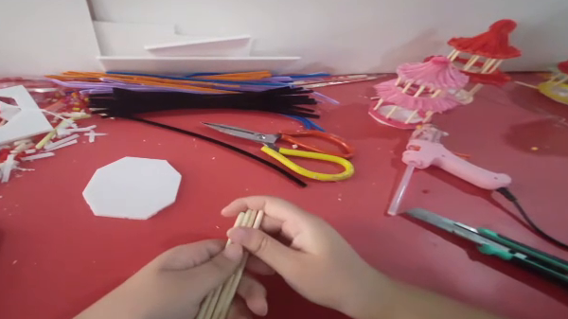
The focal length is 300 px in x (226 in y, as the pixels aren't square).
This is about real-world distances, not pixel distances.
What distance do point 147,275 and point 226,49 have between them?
359mm

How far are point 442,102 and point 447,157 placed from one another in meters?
0.10

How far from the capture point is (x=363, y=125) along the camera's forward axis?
1.580 ft

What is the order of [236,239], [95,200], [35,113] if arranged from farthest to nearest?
[35,113], [95,200], [236,239]

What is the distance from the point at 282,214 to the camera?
0.833 feet

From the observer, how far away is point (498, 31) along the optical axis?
495 mm

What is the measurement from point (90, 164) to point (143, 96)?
15.3 centimetres

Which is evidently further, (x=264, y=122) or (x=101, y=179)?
(x=264, y=122)

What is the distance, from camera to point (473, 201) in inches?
16.06

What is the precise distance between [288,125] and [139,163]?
8.51 inches

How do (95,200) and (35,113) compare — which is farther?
(35,113)

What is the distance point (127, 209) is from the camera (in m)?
0.29

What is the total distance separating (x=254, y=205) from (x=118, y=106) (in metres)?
0.28

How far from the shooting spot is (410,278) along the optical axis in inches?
12.53

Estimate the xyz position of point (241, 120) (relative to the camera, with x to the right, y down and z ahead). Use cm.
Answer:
(-6.2, -7.4, 42.4)

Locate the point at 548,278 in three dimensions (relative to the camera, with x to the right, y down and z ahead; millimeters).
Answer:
(222, 133, 342)

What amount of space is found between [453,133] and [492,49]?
172 millimetres

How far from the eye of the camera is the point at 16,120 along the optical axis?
1.041 ft

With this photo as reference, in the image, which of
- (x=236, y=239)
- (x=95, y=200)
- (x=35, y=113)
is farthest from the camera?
(x=35, y=113)

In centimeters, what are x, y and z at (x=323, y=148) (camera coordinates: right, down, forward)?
(4.8, -2.1, 41.3)

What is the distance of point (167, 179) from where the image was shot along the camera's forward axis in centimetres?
32.7

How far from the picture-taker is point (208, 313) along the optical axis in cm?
22.2
